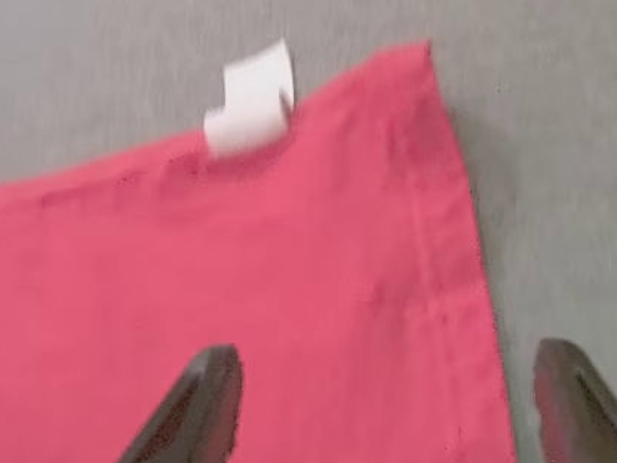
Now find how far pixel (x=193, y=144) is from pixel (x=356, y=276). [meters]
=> 0.075 meters
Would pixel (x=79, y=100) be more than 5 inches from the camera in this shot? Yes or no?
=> Yes
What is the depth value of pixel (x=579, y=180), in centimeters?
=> 20.0 centimeters
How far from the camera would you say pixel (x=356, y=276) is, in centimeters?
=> 20.6 centimeters
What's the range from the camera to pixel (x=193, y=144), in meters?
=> 0.245 meters
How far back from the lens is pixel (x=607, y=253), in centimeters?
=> 18.6 centimeters
